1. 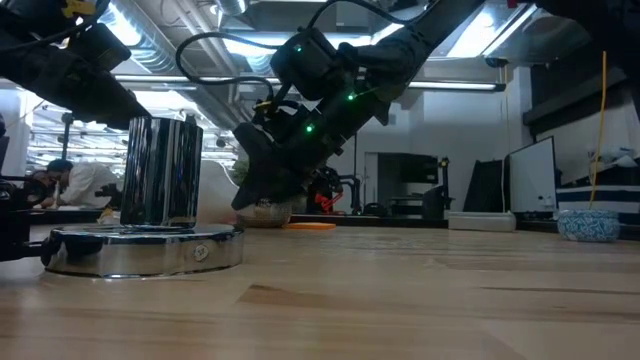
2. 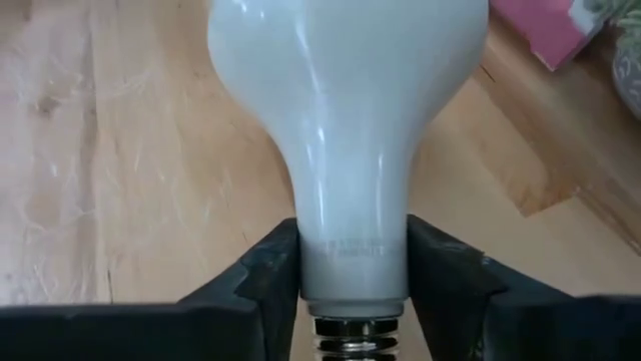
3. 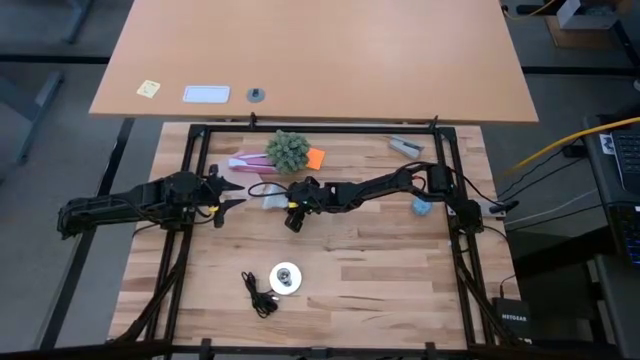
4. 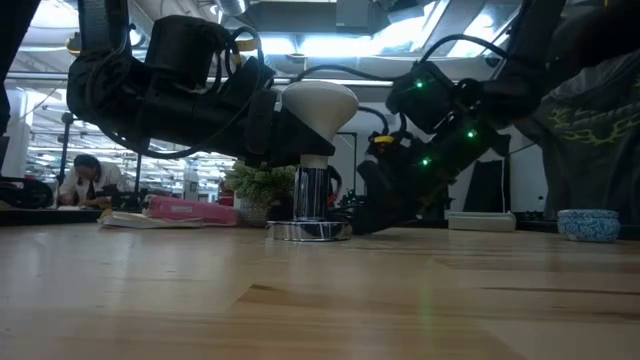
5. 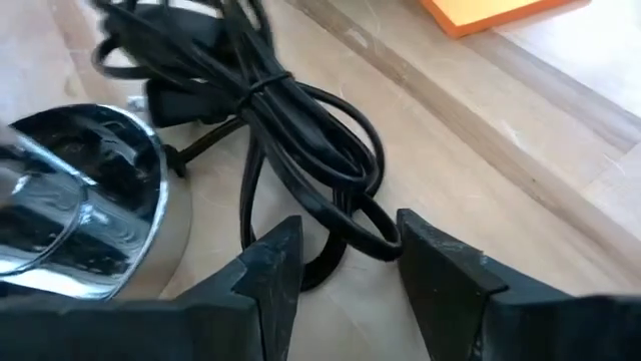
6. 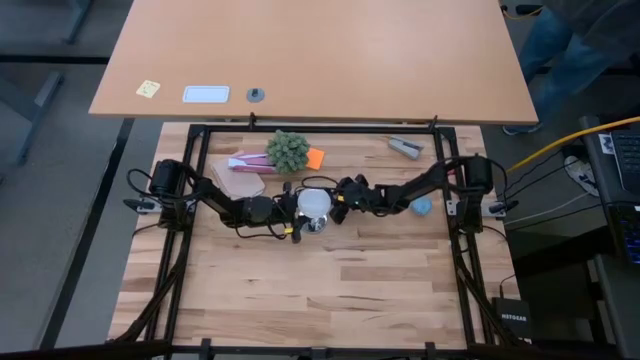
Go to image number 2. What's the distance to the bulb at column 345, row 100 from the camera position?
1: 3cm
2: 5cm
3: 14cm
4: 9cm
4
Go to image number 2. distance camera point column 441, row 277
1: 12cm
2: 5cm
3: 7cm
3
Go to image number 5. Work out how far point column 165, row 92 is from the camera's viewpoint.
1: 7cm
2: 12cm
2
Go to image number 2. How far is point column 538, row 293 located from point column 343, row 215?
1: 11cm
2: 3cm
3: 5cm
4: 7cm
3
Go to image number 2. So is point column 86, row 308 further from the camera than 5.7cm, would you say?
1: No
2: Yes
1
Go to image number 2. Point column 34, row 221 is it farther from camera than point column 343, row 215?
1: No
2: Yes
2
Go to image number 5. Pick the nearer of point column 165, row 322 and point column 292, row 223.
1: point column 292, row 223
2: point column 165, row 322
2
